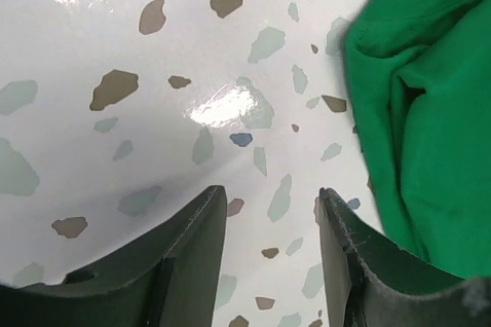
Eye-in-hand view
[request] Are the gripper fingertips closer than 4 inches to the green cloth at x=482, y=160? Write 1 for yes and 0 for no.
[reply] 0
